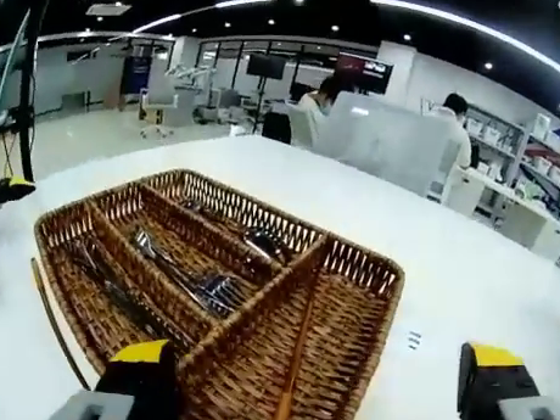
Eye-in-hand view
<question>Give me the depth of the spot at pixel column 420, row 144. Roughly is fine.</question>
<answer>Roughly 75 cm.</answer>
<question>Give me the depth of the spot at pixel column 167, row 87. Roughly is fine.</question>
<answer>Roughly 385 cm.</answer>
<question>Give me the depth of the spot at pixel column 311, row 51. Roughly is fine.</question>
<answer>Roughly 491 cm.</answer>
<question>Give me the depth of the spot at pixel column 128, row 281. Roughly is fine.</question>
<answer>Roughly 22 cm.</answer>
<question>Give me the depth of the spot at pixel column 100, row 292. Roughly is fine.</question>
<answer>Roughly 20 cm.</answer>
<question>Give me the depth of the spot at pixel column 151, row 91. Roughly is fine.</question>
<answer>Roughly 368 cm.</answer>
